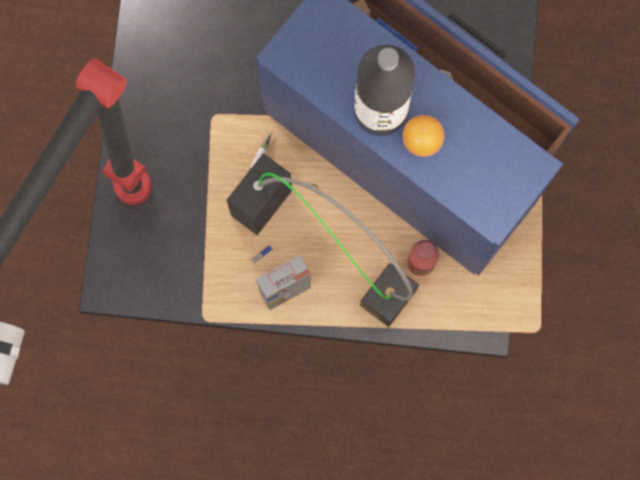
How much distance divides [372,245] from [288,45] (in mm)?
468

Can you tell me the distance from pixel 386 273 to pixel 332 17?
0.488 m

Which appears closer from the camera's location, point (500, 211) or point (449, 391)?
point (500, 211)

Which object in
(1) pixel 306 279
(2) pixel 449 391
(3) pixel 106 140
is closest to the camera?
(3) pixel 106 140

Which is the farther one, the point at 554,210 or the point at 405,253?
the point at 554,210

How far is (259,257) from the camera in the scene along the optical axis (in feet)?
9.704

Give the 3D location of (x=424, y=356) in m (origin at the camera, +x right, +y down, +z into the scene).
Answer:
(0.246, 0.274, 3.771)

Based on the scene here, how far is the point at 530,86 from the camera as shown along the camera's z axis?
269.0 cm

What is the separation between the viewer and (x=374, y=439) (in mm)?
3738

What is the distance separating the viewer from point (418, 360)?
377.0 centimetres

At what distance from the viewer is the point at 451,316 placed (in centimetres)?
294.9

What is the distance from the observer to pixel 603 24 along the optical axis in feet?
12.829

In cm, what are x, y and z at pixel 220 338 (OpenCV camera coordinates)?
(-23.5, 23.3, 377.9)

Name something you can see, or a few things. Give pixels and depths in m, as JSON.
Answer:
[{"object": "box", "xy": [284, 282], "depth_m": 2.779}]

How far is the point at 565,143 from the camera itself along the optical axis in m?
3.859

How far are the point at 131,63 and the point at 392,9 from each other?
54.0cm

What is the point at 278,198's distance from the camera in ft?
9.515

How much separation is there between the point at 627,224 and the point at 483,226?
1282 mm
